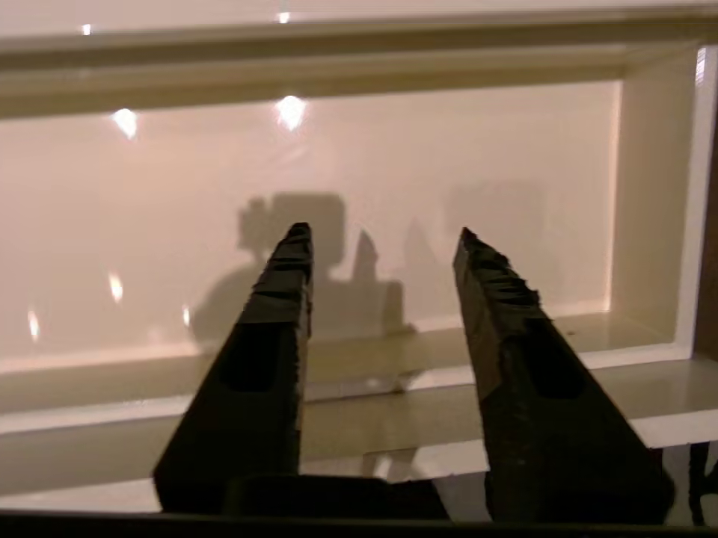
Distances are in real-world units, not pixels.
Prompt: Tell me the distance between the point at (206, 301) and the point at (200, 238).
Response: 4 cm

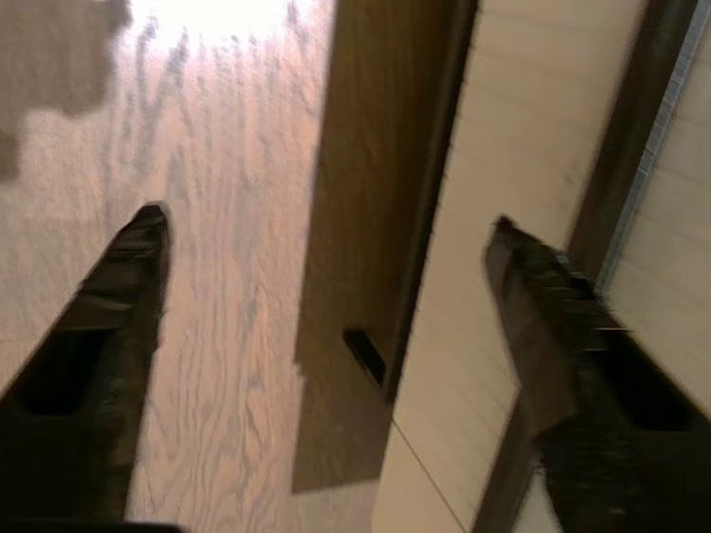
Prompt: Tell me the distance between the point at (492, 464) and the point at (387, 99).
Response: 29 cm

